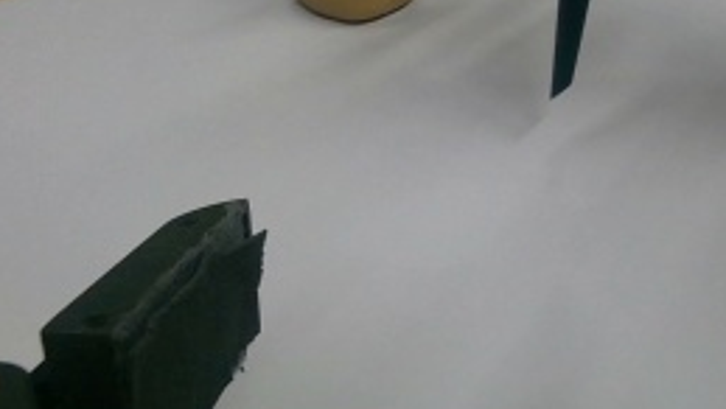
- the point at (447,303) or the point at (590,152) nearer to camera
A) the point at (590,152)
B) the point at (447,303)
- B
- From the camera's point of view, which is nearer: the point at (391,368) or the point at (632,49)?
A) the point at (632,49)
B) the point at (391,368)
- B
- I'm wondering how far the point at (632,49) is from the point at (405,205).
A) 4.2 inches
B) 8.2 inches
C) 2.1 inches
- B
- I want to know how far the point at (405,205) is from the camera.
A) 10.0 inches
B) 18.1 inches
- A
- In this image, is the point at (595,250) over 20 inches away from the camera?
A) No
B) Yes
- A
- distance the point at (391,368) and the point at (447,303)
A) 0.5 inches
B) 2.0 inches
C) 0.8 inches
D) 1.3 inches
- D
- Please determine how far apart the point at (590,152) and the point at (393,387) are.
A) 2.0 inches
B) 1.2 inches
C) 6.2 inches
D) 3.5 inches
- C
- Depth estimate for the point at (393,387), please.
A) 7.6 inches
B) 11.0 inches
- A
